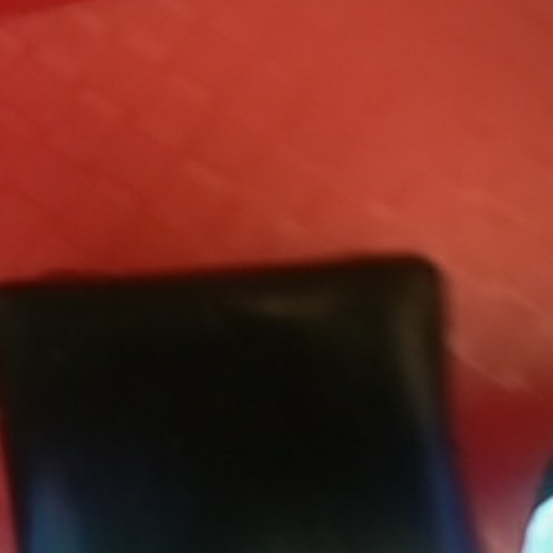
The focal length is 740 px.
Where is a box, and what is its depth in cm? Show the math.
Position in the image: (230, 478)
Opposite edges: (13, 504), (452, 456)
Apparent size = sqrt((452 - 13)^2 + (504 - 456)^2) = 442 px
Actual size ≈ 4.0 cm
Distance = focal length * actual size / apparent size = 740 * 4.0 / 442 = 6.7 cm
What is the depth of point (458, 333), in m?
0.089
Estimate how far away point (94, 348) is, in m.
0.068
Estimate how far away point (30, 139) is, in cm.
9.2
